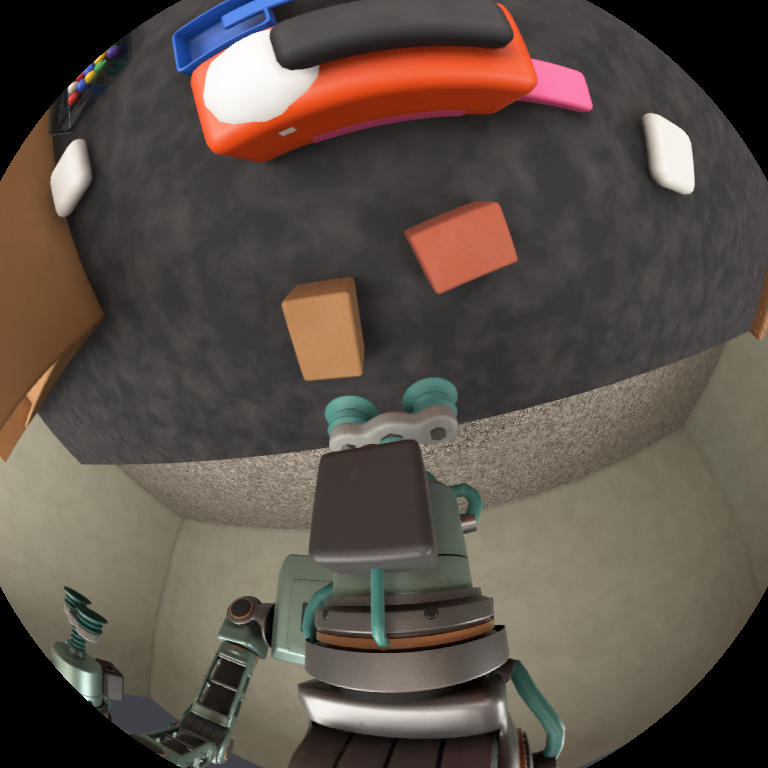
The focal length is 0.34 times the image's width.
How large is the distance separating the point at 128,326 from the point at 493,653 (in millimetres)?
474

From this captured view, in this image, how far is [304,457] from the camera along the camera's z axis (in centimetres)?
173.1

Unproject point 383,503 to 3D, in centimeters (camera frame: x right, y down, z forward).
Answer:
(0.0, 3.0, 6.1)

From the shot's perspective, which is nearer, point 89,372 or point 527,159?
point 527,159

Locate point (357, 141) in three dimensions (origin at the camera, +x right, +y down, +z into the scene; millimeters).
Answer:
(-22, -205, 153)

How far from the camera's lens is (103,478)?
185.7 cm

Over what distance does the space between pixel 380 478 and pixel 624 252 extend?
1.241 ft

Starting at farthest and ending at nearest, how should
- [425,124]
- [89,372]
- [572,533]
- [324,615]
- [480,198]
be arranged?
1. [572,533]
2. [89,372]
3. [480,198]
4. [425,124]
5. [324,615]

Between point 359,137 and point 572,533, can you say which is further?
point 572,533

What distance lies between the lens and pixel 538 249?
0.213 m

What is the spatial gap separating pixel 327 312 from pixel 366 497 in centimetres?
17.4

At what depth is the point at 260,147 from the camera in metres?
0.113

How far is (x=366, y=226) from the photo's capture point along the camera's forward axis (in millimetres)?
206

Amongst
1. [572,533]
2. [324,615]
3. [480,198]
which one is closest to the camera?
[324,615]

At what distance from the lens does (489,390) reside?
33.3cm

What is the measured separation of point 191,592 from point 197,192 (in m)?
4.334

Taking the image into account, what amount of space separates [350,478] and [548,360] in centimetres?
33.3

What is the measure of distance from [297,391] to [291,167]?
25.9cm

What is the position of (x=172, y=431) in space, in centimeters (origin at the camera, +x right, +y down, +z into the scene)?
(-40.7, 9.1, 38.3)

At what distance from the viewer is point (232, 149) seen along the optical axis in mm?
97

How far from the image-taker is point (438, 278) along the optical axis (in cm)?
19.1

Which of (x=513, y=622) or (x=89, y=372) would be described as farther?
(x=513, y=622)

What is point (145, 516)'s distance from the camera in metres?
2.353
